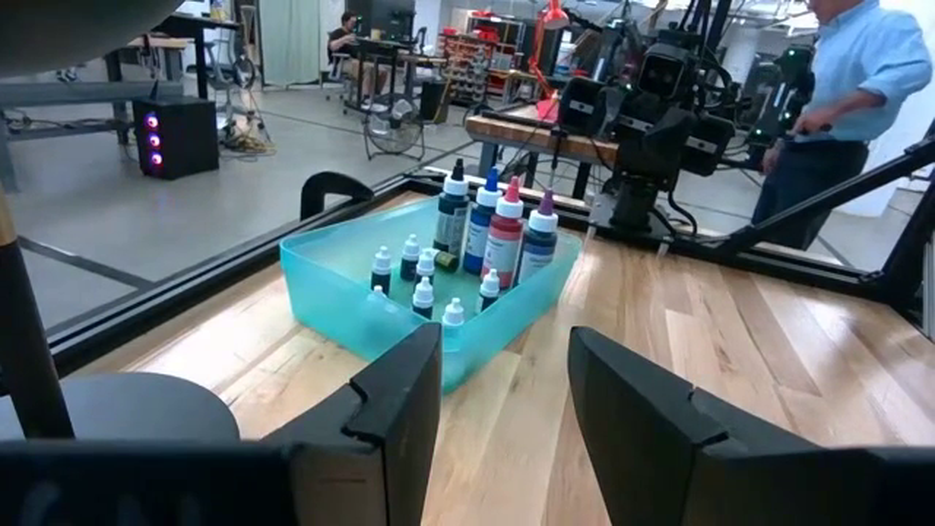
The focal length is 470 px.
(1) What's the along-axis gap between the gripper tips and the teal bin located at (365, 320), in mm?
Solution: 228 mm
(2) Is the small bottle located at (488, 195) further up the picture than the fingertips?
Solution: Yes
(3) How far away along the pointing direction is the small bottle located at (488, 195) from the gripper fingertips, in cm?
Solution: 42.9 cm
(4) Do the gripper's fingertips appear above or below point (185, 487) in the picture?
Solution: Above
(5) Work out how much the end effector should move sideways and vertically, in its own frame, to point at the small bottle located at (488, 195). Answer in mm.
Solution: Right: 8 mm and down: 49 mm
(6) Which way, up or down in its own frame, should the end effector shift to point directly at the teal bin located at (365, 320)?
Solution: Down
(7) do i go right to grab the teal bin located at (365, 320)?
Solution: No
